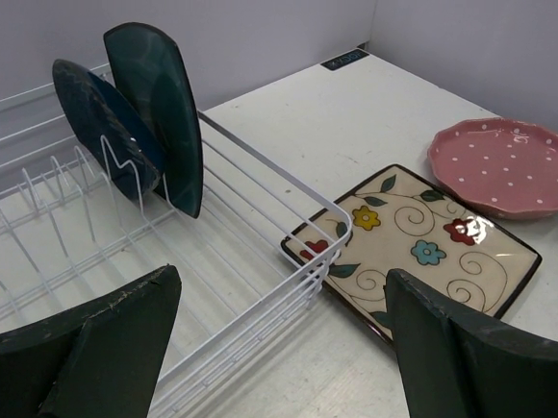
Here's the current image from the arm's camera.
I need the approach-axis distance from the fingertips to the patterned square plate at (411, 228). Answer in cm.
20.6 centimetres
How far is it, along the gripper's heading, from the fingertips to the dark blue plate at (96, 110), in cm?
24.6 centimetres
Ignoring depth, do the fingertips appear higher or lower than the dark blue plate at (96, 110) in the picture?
lower
